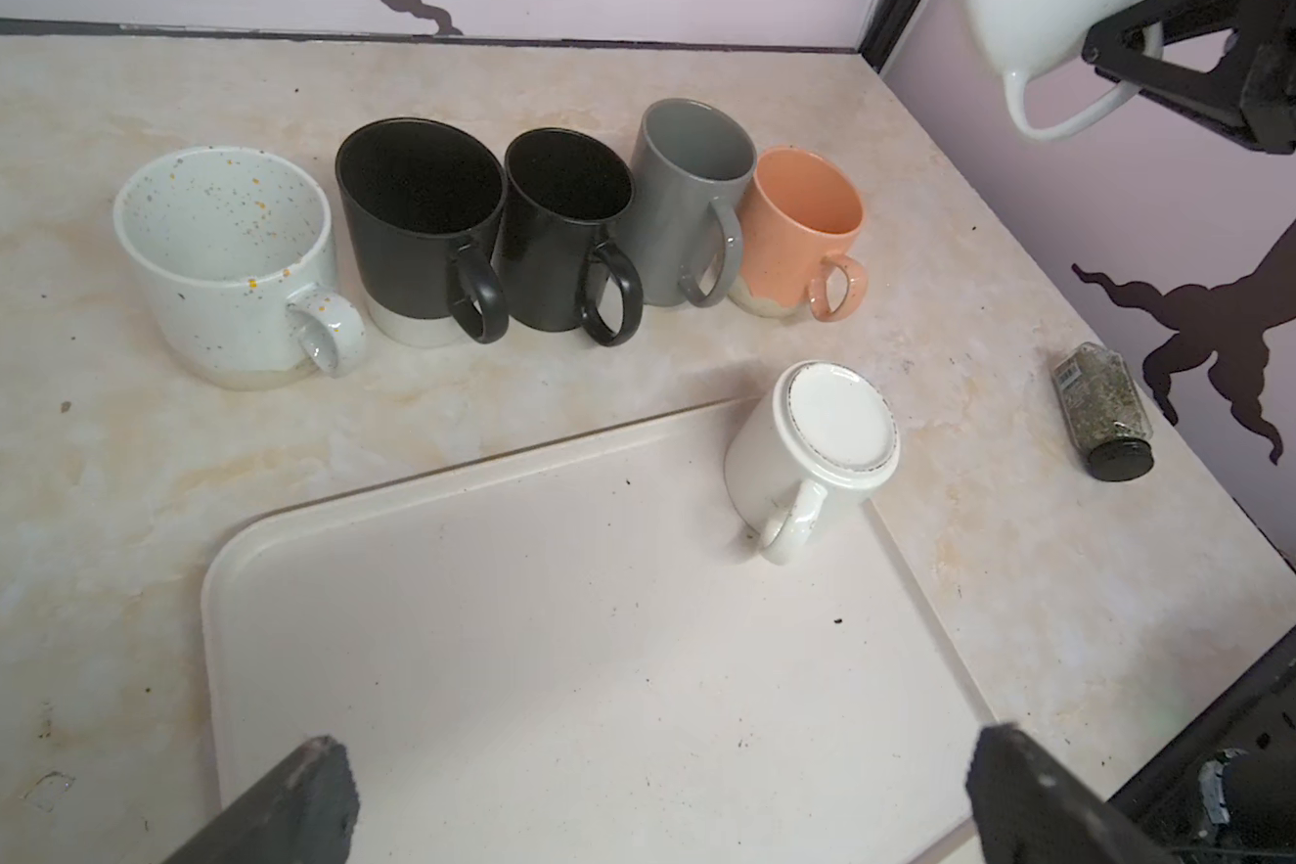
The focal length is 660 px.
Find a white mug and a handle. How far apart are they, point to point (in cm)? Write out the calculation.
White mug: pixel (220, 213), depth: about 36.0 cm
Handle: pixel (787, 531), depth: about 36.0 cm
Offset in the image plane: about 35.2 cm
Depth offset = 36.0 - 36.0 = 0.0 cm
Distance = sqrt(offset in the image plane^2 + depth offset^2) = sqrt(35.2^2 + 0.0^2) = 35.2 cm
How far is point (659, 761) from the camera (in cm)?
33.2
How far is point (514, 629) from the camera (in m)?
0.345
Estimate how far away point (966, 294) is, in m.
0.625
